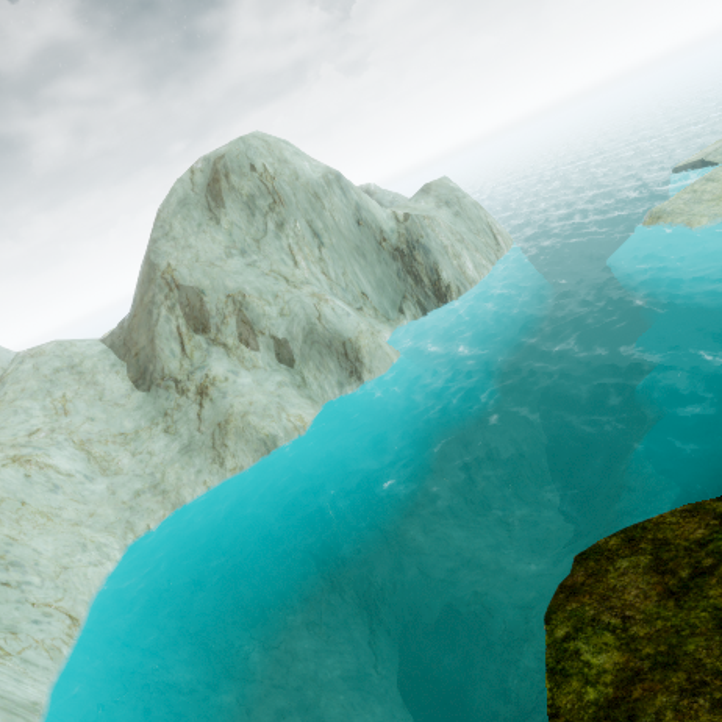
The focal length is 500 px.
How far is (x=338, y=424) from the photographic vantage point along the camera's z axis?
22.4 m

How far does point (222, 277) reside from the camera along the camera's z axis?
25261 millimetres

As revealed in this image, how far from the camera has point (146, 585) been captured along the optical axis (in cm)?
1695

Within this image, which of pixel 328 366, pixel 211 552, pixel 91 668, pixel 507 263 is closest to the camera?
pixel 91 668

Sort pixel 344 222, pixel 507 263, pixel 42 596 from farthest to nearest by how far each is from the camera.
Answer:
pixel 507 263
pixel 344 222
pixel 42 596

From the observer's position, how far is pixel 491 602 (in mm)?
16919

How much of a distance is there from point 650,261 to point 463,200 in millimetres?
12757

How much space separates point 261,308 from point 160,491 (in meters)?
10.1

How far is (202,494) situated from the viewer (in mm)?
19478

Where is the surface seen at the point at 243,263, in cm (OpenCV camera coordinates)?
(-639, -519, 2631)

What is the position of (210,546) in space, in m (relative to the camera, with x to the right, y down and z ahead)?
(-5.90, 7.20, 18.65)

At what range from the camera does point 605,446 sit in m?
27.7

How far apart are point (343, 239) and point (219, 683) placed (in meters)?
22.8

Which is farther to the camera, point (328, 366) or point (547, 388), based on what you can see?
point (547, 388)

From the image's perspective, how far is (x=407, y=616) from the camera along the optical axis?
61.0ft

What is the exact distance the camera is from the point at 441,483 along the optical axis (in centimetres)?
2321

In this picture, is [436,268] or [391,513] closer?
[391,513]

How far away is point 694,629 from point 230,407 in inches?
767

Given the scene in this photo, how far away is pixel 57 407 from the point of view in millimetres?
22371

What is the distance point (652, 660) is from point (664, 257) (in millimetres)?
27921

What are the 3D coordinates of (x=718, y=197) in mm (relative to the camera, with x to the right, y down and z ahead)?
(18217, -8386, 28408)

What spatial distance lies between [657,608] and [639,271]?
29586 mm
